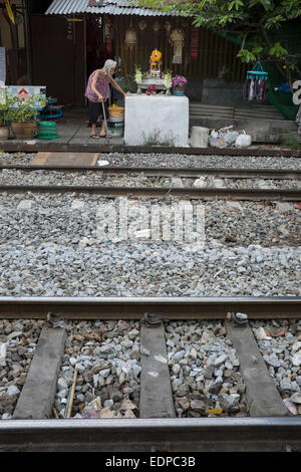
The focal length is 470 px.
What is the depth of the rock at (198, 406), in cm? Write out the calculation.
Edges: (190, 406), (205, 406)
Real size ≈ 9.7 cm
Size in pixels = 205 - 190 = 15 px
Depth = focal length * real size / size in pixels = 470 * 9.7 / 15 = 303.9 cm
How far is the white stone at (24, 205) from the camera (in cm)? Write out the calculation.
Edges: (18, 205), (32, 205)
Real size ≈ 19.5 cm
Size in pixels = 32 - 18 = 14 px
Depth = focal length * real size / size in pixels = 470 * 19.5 / 14 = 654.6 cm
